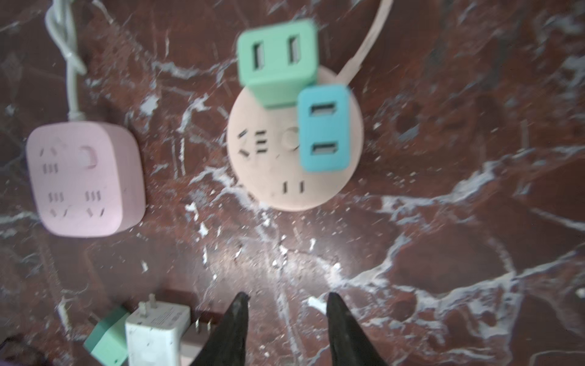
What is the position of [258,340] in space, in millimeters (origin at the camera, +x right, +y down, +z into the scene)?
(-27, 151, 213)

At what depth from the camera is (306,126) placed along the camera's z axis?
0.105 metres

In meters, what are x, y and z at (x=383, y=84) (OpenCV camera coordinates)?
(0.078, -0.075, 0.163)

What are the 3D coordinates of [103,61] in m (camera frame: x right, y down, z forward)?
(-0.177, -0.113, 0.200)

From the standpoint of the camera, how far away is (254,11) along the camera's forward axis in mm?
172

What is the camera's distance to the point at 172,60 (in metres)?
0.189

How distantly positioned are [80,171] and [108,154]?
0.035 meters

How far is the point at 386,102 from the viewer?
165mm

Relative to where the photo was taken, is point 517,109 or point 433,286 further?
point 433,286

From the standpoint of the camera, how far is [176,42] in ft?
0.610

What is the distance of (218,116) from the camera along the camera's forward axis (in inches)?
7.42

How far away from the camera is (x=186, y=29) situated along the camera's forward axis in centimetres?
18.3

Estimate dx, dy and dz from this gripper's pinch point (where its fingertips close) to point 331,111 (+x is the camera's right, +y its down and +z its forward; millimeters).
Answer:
(25, -85, 9)

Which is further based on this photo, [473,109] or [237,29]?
[237,29]

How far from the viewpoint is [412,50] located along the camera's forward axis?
0.157 meters

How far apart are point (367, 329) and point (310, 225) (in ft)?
0.350

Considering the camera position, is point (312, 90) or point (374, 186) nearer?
point (312, 90)

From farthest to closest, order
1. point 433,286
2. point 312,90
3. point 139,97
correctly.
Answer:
point 139,97 → point 433,286 → point 312,90

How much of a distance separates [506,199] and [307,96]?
17.8 centimetres

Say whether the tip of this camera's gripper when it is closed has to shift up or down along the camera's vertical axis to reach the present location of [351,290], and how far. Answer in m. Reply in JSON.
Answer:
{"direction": "down", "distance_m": 0.041}

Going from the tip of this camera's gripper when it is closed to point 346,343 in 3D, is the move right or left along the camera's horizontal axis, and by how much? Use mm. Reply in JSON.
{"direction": "right", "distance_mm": 20}

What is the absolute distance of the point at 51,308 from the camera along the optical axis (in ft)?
0.843

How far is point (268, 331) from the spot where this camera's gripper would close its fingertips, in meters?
0.146

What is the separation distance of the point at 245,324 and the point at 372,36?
0.190 metres

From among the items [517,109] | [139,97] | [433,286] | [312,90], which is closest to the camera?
[312,90]

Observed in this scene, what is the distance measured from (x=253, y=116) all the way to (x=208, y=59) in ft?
0.256

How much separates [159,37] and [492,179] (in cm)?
30.2
